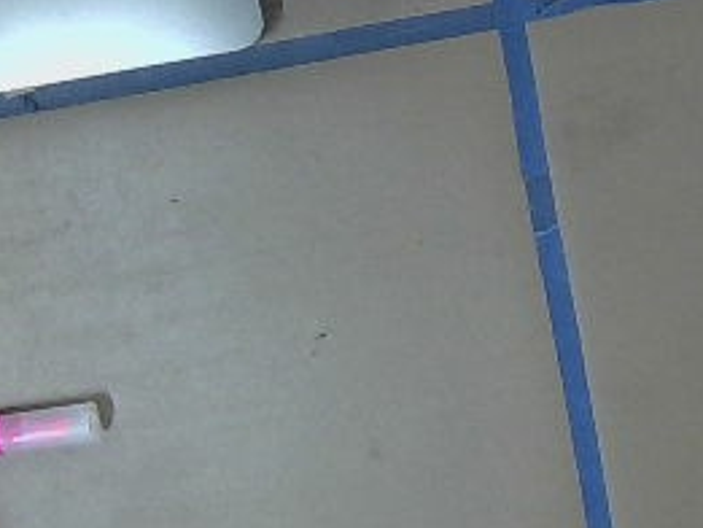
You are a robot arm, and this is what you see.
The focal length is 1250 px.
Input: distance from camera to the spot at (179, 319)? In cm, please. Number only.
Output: 50.7
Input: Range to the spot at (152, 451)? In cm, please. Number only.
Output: 52.2
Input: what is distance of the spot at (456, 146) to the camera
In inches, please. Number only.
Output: 18.7
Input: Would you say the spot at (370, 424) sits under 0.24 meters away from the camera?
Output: no
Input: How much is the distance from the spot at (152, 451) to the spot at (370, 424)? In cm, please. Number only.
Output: 8.8
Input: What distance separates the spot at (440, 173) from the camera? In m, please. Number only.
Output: 0.479
